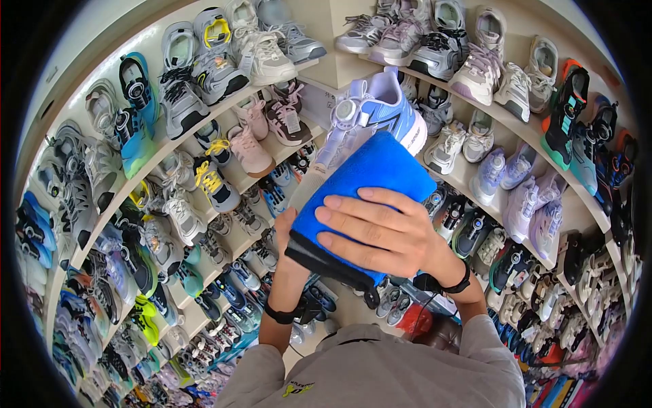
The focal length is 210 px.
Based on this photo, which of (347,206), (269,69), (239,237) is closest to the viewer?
(347,206)

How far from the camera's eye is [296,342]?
49.83 inches

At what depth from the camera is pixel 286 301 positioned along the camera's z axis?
343 millimetres

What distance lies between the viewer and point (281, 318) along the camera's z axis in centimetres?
35.3

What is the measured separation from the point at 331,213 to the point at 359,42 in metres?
0.515

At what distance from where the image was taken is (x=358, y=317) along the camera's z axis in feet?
4.669

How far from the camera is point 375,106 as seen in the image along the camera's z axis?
0.212 meters

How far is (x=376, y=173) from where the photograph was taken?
0.187 m

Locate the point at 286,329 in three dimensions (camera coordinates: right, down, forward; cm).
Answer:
(-9.0, 24.6, 37.0)

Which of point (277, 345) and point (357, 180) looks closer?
point (357, 180)

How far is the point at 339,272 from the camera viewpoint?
7.20 inches

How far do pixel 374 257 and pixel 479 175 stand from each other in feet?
1.878

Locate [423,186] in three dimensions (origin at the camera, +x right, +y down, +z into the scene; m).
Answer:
(0.094, -0.023, 0.197)

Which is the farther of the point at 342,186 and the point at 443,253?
the point at 443,253

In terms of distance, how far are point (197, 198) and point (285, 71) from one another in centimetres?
49.3

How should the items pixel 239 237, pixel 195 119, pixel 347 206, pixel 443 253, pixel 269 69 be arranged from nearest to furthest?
pixel 347 206 < pixel 443 253 < pixel 195 119 < pixel 269 69 < pixel 239 237

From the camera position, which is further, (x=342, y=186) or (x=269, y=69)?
(x=269, y=69)

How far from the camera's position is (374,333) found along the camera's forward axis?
50.3 centimetres

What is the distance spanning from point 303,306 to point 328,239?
0.825ft

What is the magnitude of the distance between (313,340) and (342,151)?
144.6 centimetres

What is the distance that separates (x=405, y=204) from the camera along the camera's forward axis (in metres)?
0.188

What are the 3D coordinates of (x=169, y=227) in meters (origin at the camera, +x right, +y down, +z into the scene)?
(-0.536, 0.061, 0.538)

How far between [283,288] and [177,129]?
35.2 centimetres
